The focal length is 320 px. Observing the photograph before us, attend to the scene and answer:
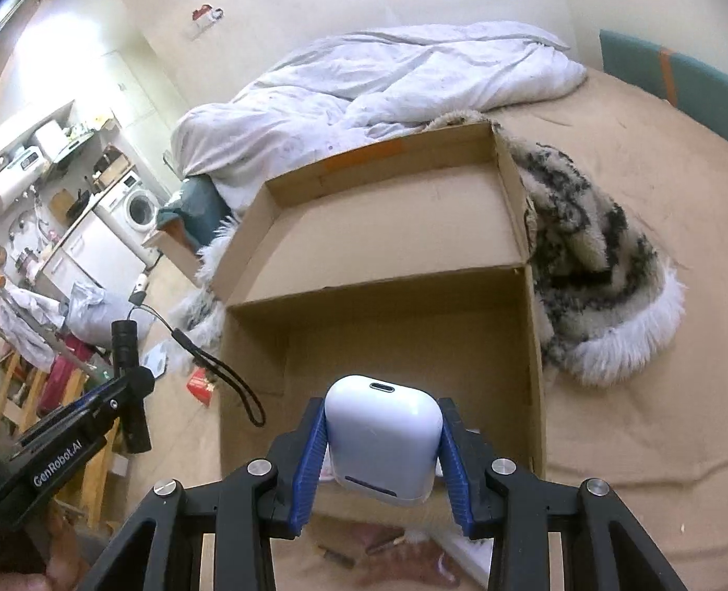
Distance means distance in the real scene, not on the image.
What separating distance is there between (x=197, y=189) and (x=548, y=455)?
72.2 cm

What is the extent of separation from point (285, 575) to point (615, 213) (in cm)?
52.0

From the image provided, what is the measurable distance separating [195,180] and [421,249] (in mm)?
568

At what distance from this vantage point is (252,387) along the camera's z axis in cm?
32.3

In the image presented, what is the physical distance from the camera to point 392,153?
13.56 inches

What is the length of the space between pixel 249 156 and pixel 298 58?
0.997m

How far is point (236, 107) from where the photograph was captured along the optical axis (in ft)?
1.928

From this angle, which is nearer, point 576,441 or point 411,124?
point 576,441

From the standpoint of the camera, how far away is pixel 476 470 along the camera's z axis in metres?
0.070

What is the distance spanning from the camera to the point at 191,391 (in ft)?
3.391

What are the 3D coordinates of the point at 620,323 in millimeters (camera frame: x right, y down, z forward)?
(247, 21, 238)

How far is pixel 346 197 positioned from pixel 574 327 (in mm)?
289

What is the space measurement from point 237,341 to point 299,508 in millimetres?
277

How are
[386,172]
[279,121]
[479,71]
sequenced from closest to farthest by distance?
1. [386,172]
2. [279,121]
3. [479,71]

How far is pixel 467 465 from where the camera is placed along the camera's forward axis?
72 millimetres

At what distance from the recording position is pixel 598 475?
20.1cm

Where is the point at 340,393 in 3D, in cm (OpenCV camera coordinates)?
(-0.8, 3.3, 10.5)

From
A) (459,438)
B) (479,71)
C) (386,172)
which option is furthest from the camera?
(479,71)

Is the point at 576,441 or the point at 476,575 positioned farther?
the point at 576,441

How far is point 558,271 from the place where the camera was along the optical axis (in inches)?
11.99

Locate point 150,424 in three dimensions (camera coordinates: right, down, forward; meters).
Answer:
(-1.025, 0.576, 1.181)

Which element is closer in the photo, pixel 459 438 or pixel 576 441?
pixel 459 438

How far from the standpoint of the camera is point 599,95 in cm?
72.4
